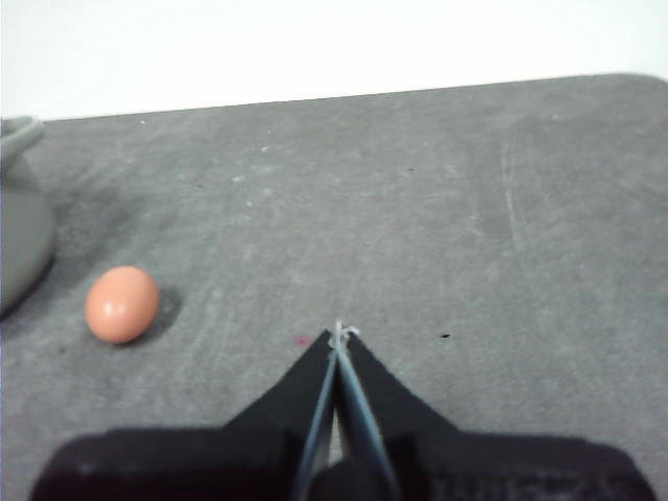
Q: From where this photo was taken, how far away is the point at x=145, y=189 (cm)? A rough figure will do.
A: around 50 cm
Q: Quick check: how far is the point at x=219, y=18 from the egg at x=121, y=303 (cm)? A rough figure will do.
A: around 52 cm
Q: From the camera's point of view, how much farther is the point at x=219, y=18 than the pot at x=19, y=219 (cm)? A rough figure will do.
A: around 34 cm
